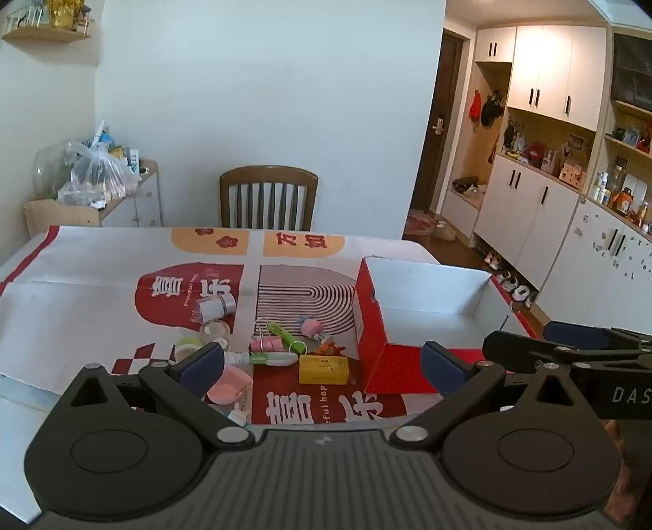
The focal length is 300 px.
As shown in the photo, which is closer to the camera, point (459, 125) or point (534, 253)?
point (534, 253)

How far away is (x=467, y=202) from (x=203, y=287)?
2.86 m

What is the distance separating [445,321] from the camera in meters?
0.58

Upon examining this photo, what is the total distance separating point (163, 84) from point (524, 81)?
2598 mm

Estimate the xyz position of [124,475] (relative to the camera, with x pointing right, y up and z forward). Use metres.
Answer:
(-0.038, -0.039, 0.039)

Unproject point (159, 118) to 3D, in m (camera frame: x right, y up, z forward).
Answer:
(-0.743, 0.696, 1.114)

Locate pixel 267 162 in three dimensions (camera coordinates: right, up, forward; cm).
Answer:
(-25.4, 50.2, 133.4)

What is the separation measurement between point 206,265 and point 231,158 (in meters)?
0.83

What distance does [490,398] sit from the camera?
0.07 m

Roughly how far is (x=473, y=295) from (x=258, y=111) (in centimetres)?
114.3

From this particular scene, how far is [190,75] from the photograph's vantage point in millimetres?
1039

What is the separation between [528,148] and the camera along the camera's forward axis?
212.9 cm

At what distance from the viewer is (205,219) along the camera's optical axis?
1425 mm

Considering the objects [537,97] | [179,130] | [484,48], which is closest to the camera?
[179,130]

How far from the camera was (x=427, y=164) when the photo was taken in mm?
3068

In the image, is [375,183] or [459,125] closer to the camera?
[375,183]

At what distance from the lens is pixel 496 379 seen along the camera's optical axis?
8.0 centimetres

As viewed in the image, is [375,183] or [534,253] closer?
[375,183]

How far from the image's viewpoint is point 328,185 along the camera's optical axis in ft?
4.74

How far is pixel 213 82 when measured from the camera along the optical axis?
3.553 ft

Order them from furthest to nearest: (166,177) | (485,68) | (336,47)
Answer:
(485,68)
(166,177)
(336,47)

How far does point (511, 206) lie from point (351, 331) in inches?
91.10

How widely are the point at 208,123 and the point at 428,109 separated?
1.05m
